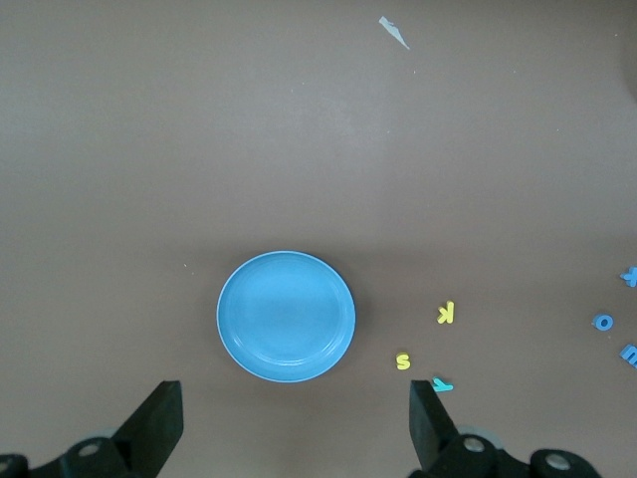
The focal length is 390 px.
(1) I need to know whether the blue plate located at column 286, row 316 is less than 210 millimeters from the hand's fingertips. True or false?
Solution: false
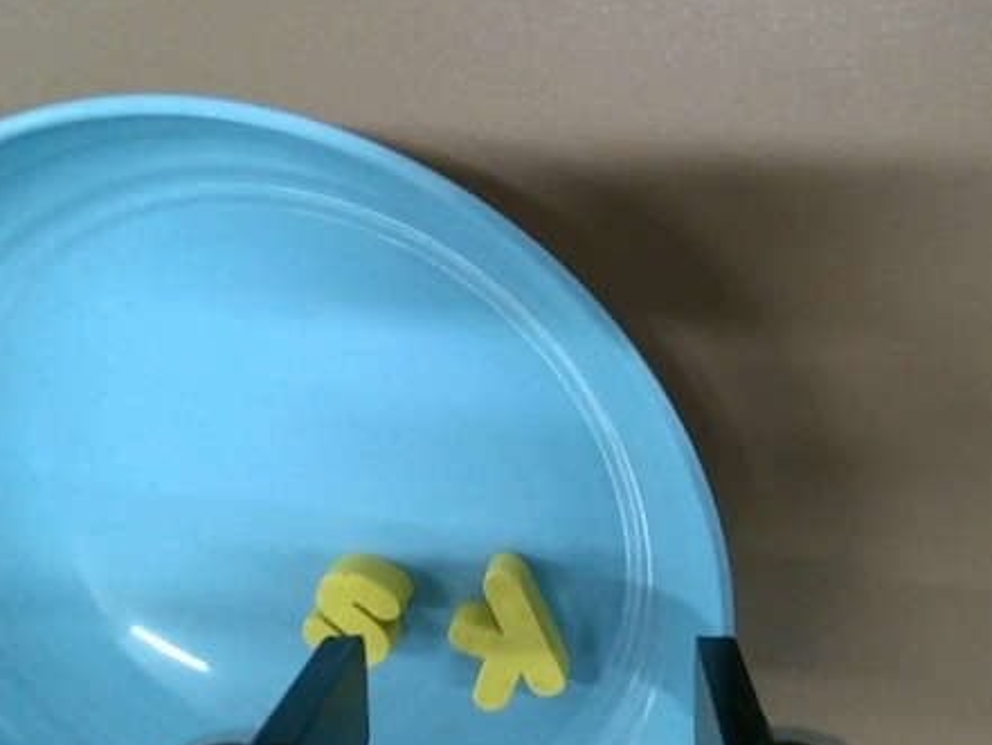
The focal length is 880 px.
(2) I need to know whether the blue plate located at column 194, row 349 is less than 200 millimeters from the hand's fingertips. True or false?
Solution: true
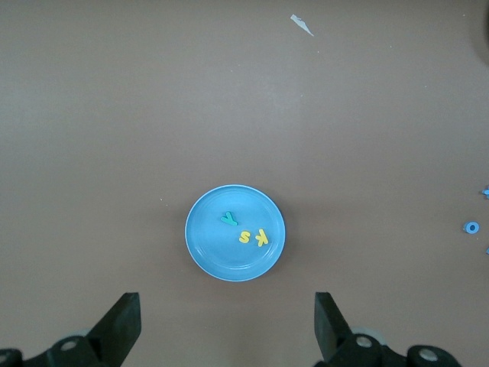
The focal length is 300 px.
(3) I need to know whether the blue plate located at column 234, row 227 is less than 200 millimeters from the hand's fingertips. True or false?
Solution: false
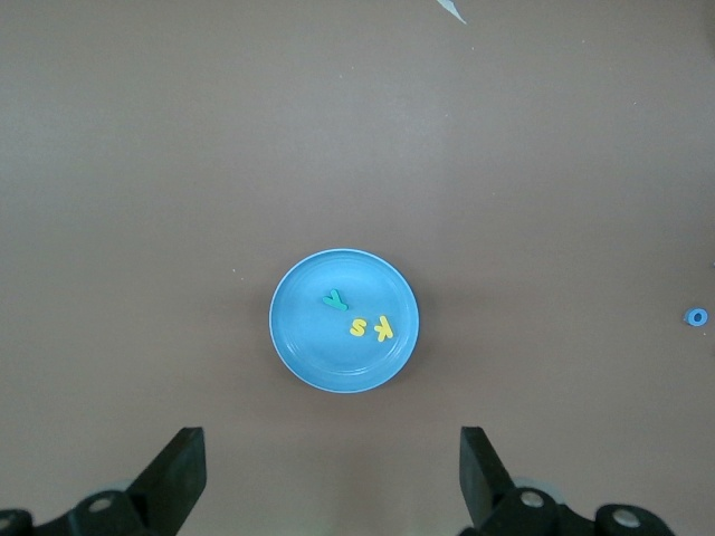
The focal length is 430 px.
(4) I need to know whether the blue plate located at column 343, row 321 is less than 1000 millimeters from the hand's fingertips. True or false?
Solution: true
